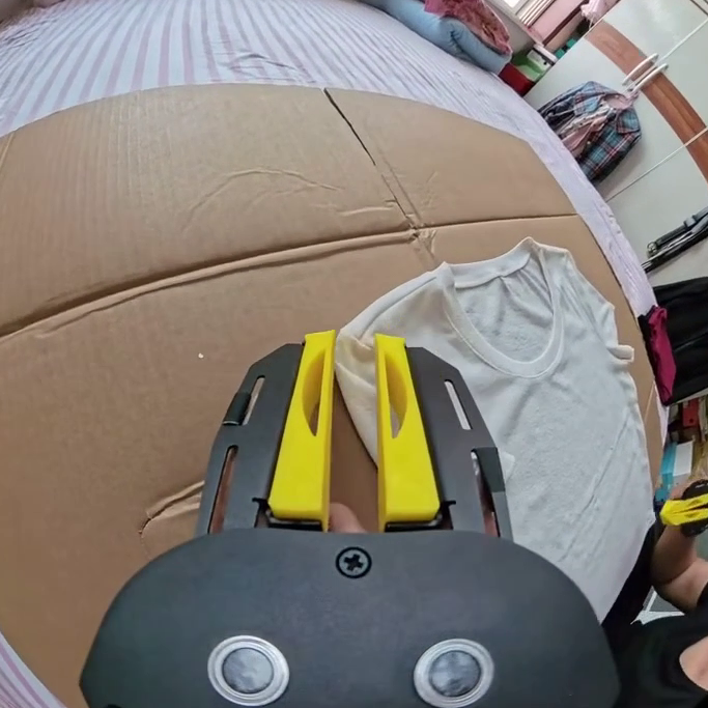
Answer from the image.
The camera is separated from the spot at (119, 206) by 185 mm.
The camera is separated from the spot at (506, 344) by 323 mm.
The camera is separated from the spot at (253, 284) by 226 mm.
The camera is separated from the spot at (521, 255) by 410 mm.
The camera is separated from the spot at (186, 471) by 170 mm.
